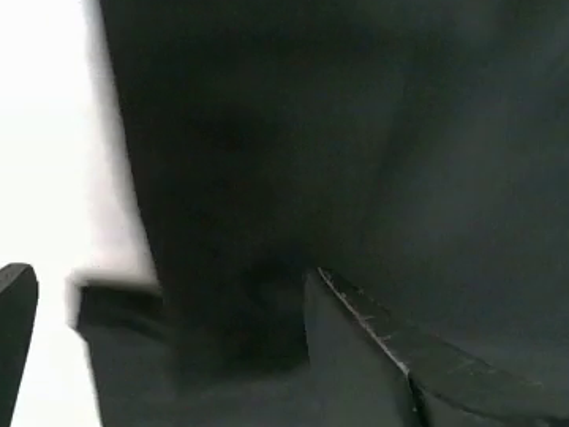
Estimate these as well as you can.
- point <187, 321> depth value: 20.6 cm
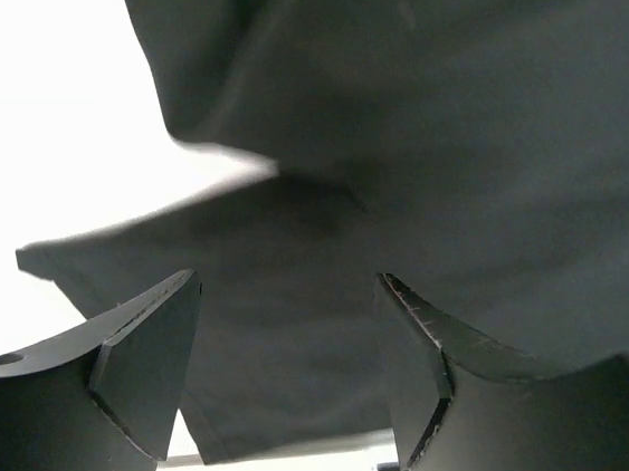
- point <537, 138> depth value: 15.5 cm
